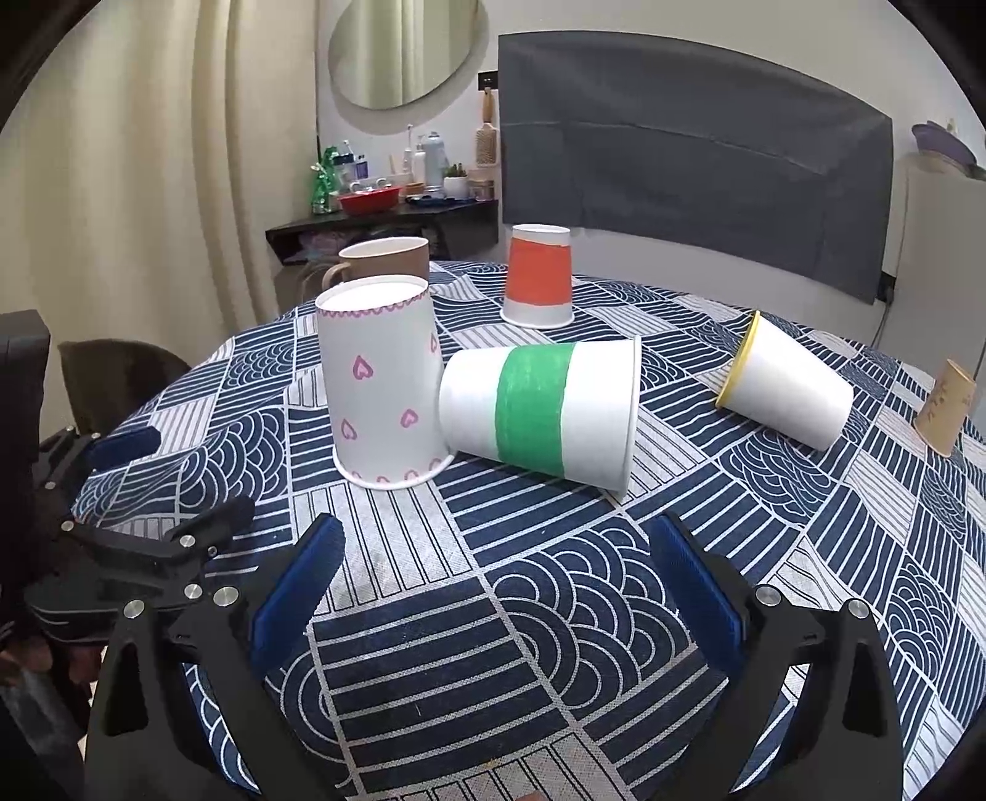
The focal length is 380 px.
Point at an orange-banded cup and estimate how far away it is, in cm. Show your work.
Position in the image: (539, 271)
Edges: (507, 276), (571, 276)
Span in the image = 571 − 507 = 64 px
True span ≈ 5.9 cm
Depth = focal length × true span ÷ span in the image = 380 × 5.9 ÷ 64 = 35.0 cm
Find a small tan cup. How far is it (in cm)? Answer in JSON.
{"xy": [395, 254], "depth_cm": 34.0}
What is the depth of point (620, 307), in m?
0.398
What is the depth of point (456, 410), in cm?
17.4
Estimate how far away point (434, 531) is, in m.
0.161
